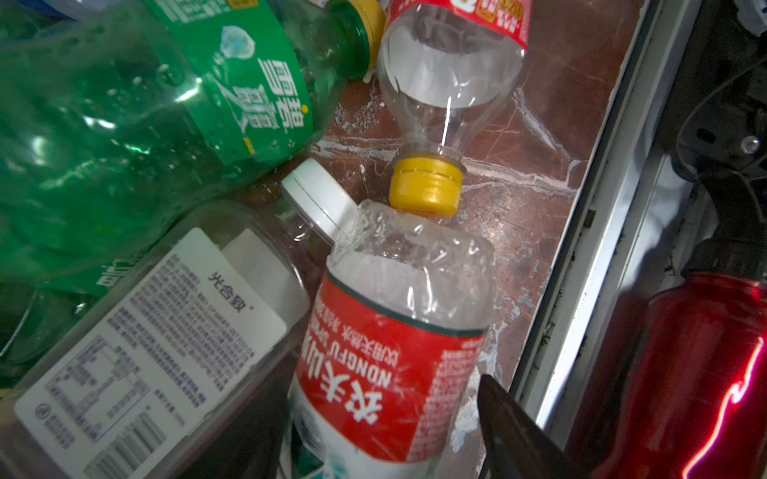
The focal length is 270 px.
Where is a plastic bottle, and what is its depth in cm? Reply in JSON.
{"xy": [454, 45], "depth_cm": 10.2}
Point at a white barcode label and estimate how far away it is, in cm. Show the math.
Position in the image: (129, 393)
Opposite edges: (101, 319), (202, 421)
Apparent span = √((202 − 101)² + (421 − 319)²) = 144 px
True span ≈ 5.3 cm
Distance from the camera = focal length × true span ÷ apparent span = 270 × 5.3 ÷ 144 = 9.9 cm
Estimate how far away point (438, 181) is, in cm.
10.6
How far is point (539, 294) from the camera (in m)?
0.147
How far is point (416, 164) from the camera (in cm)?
10.7
